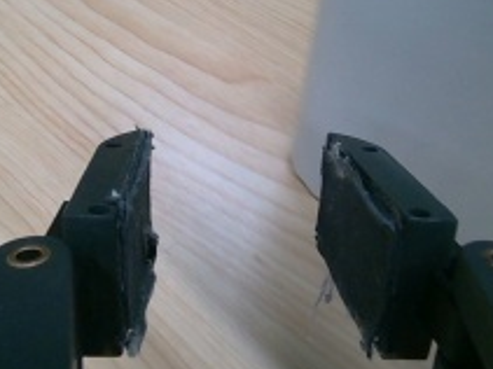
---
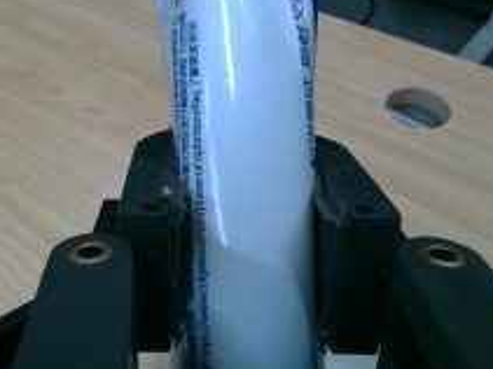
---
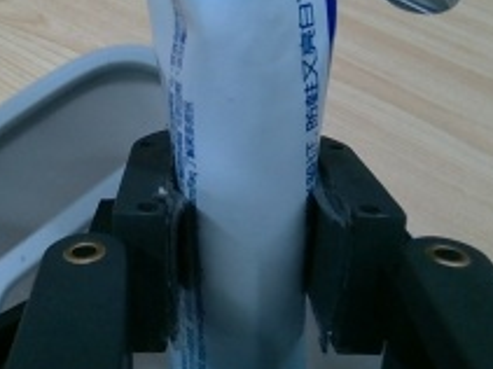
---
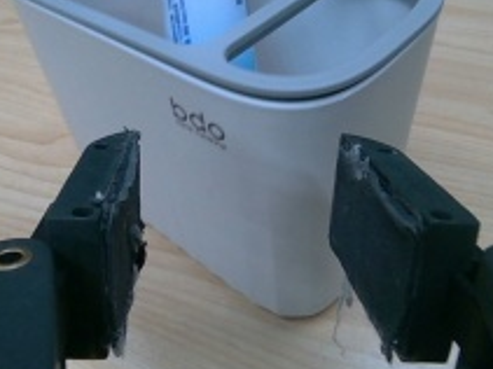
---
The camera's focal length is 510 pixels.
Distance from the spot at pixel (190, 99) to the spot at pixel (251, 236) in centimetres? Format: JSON {"estimate_cm": 5.4}
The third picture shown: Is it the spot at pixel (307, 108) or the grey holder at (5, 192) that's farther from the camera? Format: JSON {"estimate": "grey holder at (5, 192)"}
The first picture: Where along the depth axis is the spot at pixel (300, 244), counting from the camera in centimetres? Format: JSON {"estimate_cm": 18.6}
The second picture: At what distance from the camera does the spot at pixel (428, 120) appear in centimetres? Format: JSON {"estimate_cm": 42.5}
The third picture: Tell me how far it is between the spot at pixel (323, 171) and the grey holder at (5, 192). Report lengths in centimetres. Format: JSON {"estimate_cm": 7.9}
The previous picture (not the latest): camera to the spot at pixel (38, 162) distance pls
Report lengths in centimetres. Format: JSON {"estimate_cm": 12.8}
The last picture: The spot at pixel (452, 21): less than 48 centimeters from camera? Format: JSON {"estimate": true}
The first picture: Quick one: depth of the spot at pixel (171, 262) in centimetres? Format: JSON {"estimate_cm": 17.8}
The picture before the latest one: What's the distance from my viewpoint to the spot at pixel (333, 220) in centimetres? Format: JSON {"estimate_cm": 8.3}
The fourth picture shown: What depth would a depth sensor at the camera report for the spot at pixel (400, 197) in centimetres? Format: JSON {"estimate_cm": 8.3}
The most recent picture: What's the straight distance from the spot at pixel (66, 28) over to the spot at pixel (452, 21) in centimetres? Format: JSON {"estimate_cm": 26.5}
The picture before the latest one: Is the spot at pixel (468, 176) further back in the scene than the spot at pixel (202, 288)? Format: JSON {"estimate": true}
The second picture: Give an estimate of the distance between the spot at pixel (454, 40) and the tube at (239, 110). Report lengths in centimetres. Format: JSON {"estimate_cm": 170.8}
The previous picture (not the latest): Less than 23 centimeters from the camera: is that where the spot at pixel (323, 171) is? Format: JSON {"estimate": true}
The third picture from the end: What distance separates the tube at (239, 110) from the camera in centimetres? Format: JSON {"estimate_cm": 8.5}
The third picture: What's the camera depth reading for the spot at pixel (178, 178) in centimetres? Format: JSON {"estimate_cm": 8.9}
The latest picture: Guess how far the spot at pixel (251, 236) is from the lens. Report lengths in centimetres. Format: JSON {"estimate_cm": 16.5}
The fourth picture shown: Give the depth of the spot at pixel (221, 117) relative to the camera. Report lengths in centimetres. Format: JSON {"estimate_cm": 12.9}
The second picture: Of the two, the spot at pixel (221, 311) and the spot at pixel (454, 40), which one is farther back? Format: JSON {"estimate": "spot at pixel (454, 40)"}
